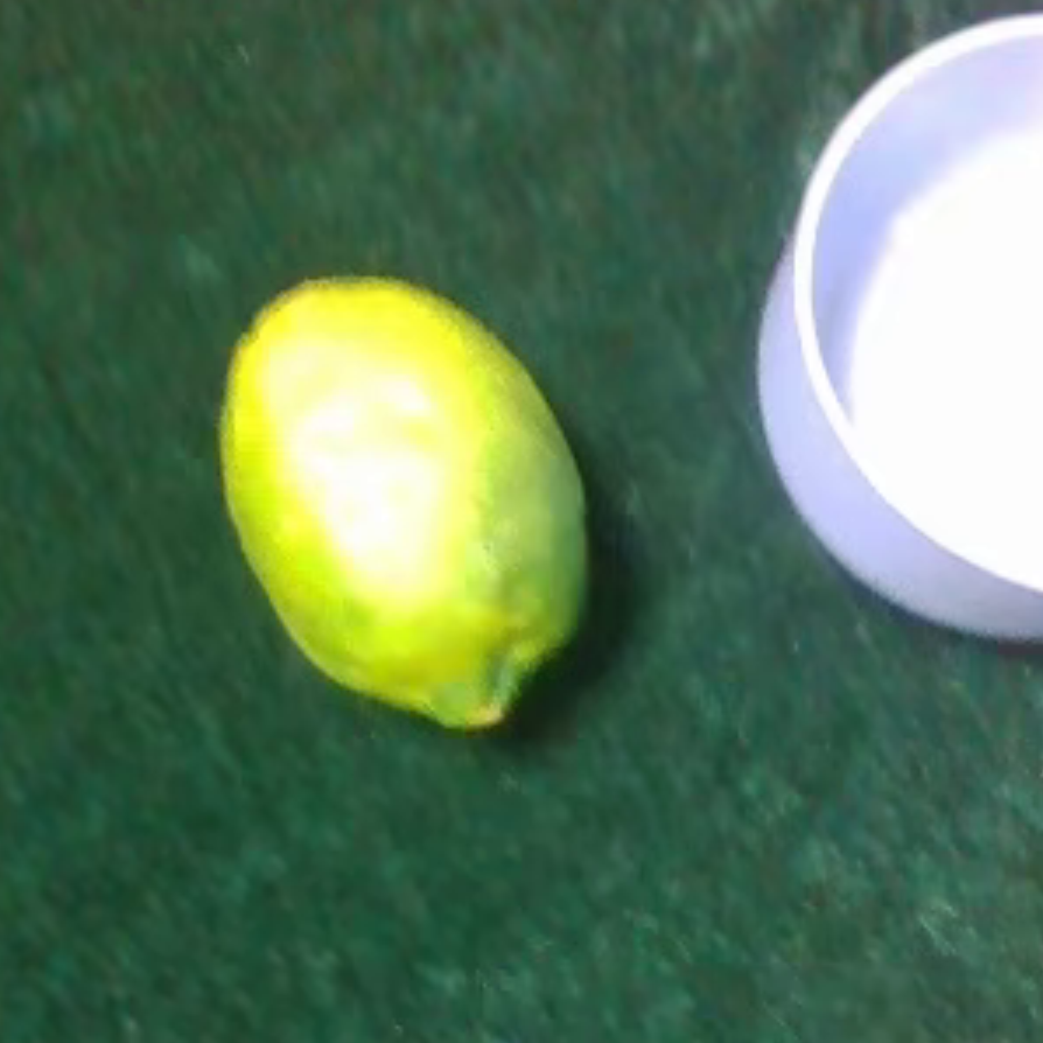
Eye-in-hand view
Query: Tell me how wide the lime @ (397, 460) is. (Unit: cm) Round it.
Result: around 6 cm
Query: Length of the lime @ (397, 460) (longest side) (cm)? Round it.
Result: around 9 cm
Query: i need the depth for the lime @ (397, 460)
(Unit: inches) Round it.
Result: around 15 in
